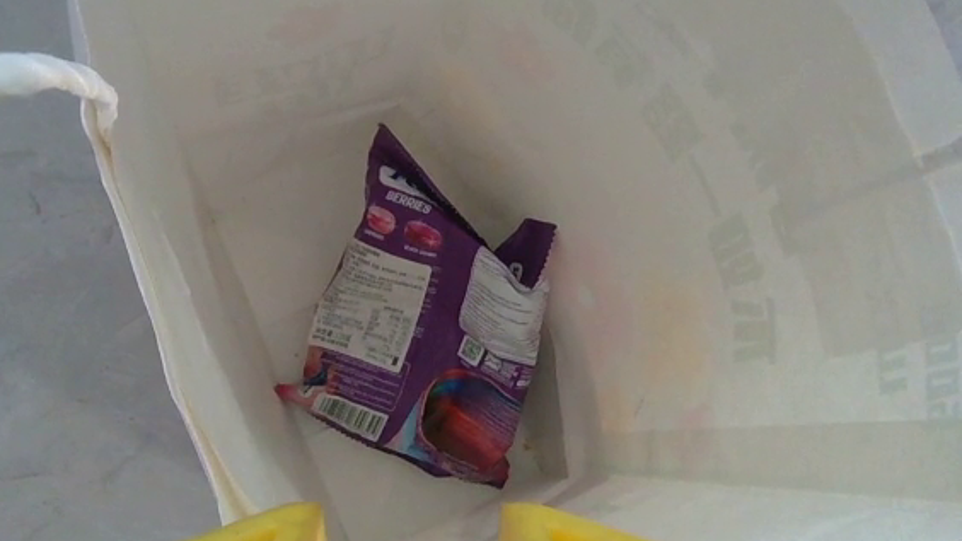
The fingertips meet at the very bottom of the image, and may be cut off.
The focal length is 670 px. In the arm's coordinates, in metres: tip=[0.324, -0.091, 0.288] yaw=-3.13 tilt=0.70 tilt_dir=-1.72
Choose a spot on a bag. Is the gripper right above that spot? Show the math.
Bag: pixel (724, 130)
Where the gripper would land: (341, 473)
Error right in the image ≈ 0.097 m
Error up in the image ≈ 0.098 m
Image right, in the arm's axes = (cos(yaw), sin(yaw)) = (cos(-3.13), sin(-3.13)) = (-1.000, -0.012)
Image up, in the arm's axes = (-sin(yaw), cos(yaw)) = (0.012, -1.000)
Move = error right * image right + error up * image up = 0.097 * (-1.000, -0.012) + 0.098 * (0.012, -1.000) = (-0.096, -0.099) m
Target = tip + move = (0.324, -0.091) + (-0.096, -0.099) = (0.228, -0.190) m
Length of the move = sqrt((-0.096)^2 + (-0.099)^2) = 0.138 m
Lined up (within 0.02 m)? 0.138 >= 0.02, so no
